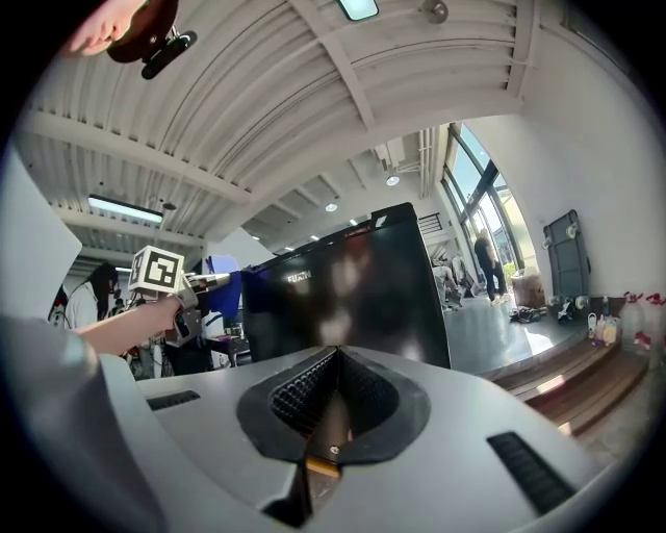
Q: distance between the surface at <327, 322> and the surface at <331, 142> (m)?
1.98 m

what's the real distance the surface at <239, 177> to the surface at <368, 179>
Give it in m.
5.81 m

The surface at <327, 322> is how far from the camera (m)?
0.24 m

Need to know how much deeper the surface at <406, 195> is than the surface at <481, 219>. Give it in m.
2.52 m

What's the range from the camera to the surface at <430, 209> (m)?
5.60 m

